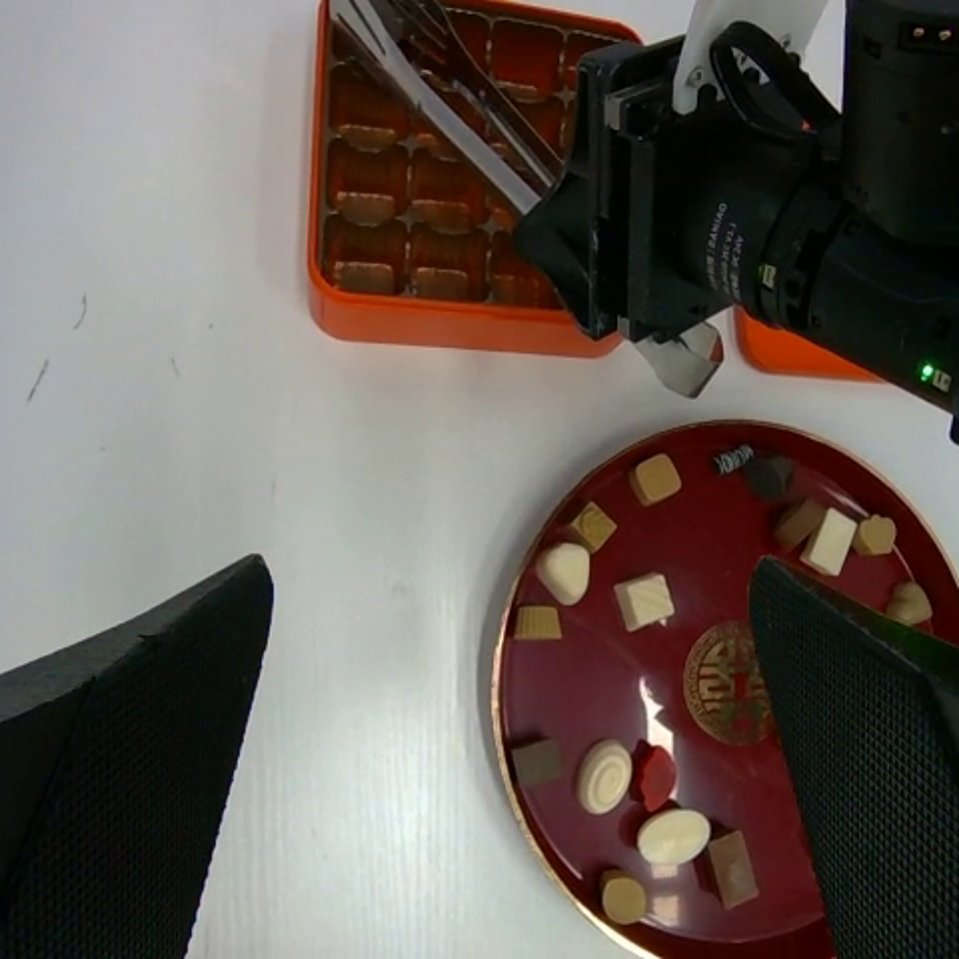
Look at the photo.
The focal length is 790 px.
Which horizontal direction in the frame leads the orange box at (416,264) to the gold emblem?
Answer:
right
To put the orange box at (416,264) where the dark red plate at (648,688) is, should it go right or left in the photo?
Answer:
right
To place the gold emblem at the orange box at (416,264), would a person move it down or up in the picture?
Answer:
up
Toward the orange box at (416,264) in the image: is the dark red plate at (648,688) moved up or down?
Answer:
up
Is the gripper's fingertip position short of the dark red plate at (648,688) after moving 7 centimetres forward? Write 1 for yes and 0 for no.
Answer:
1
